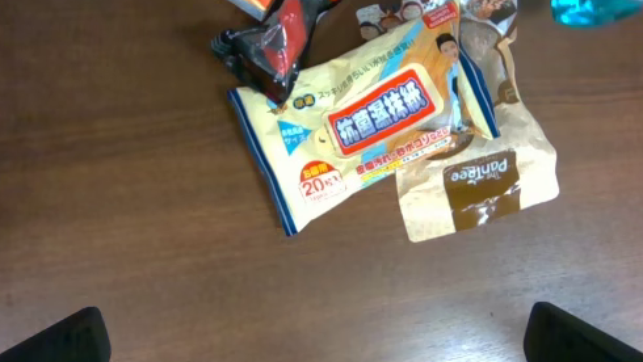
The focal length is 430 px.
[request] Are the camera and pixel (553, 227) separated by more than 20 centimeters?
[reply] yes
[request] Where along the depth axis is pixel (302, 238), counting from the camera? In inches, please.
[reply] It's 15.2 inches away.
